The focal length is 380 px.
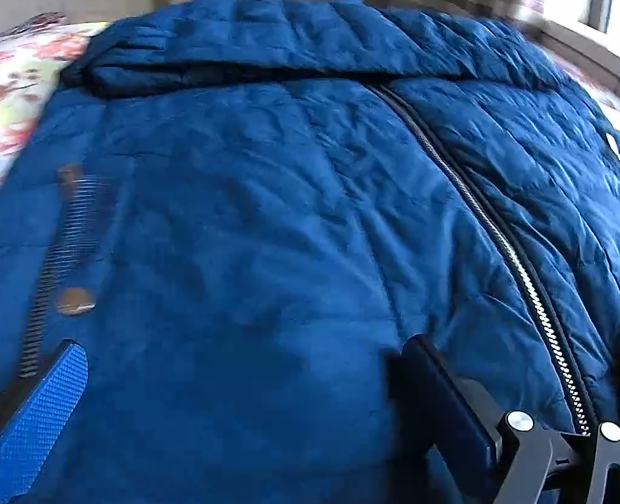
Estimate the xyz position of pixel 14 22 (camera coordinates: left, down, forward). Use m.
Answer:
(0.953, -0.784, 0.796)

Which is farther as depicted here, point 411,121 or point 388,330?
point 411,121

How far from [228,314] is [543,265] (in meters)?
0.123

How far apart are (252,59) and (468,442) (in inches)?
10.54

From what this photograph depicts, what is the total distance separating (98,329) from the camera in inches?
4.45

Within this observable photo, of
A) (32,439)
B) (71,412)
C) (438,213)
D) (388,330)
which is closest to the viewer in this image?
(32,439)

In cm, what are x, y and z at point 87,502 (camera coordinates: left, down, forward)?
(5.8, 7.2, 7.5)

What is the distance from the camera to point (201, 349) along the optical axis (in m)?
0.111

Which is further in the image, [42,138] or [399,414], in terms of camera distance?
[42,138]

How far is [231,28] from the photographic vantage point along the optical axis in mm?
274

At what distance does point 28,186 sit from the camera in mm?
164

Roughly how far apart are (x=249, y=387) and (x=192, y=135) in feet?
0.483

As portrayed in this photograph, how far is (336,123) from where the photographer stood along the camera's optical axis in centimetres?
20.9

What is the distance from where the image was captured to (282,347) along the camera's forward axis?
11.2cm

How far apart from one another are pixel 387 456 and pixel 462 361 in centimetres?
3.8

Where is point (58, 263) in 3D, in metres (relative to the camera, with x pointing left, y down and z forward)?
(0.104, 0.006, 0.132)

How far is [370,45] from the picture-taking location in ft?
0.915

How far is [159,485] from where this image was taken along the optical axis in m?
0.082

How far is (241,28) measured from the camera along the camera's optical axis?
27.6cm

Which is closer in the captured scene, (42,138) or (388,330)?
(388,330)

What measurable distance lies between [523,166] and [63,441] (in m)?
0.238

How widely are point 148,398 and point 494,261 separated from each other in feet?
0.427

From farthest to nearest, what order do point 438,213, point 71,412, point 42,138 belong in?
1. point 42,138
2. point 438,213
3. point 71,412
